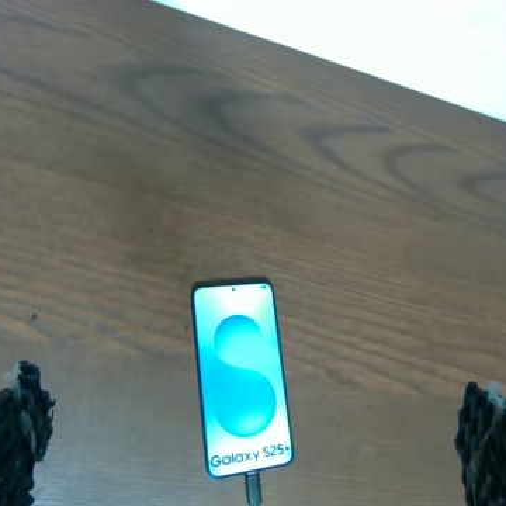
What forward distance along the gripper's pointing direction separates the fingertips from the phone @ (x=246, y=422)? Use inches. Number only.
8.3
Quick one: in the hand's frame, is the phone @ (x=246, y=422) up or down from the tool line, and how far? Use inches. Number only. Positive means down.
8.8
